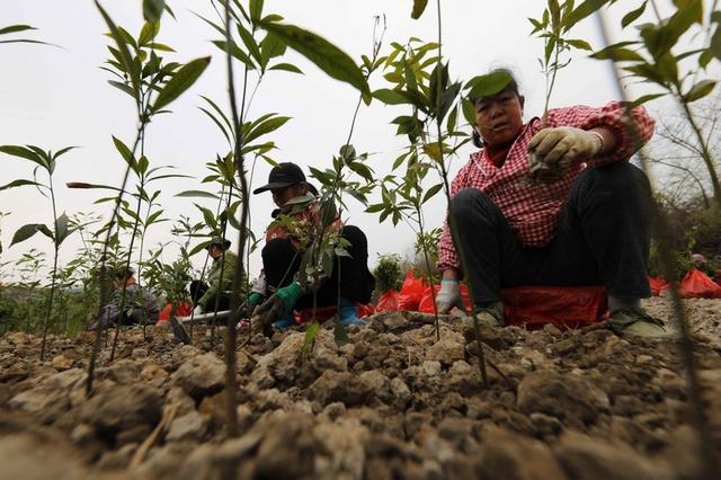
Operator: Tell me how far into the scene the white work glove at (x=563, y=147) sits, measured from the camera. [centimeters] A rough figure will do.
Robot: 96 cm
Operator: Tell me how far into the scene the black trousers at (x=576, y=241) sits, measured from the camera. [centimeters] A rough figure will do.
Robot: 131 cm
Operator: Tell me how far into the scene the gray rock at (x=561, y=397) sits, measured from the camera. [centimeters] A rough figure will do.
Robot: 57 cm
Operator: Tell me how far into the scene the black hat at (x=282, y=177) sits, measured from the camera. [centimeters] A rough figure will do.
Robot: 198 cm
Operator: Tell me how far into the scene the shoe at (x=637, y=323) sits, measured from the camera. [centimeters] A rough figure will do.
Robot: 102 cm
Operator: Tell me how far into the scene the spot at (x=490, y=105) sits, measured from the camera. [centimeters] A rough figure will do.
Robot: 141 cm
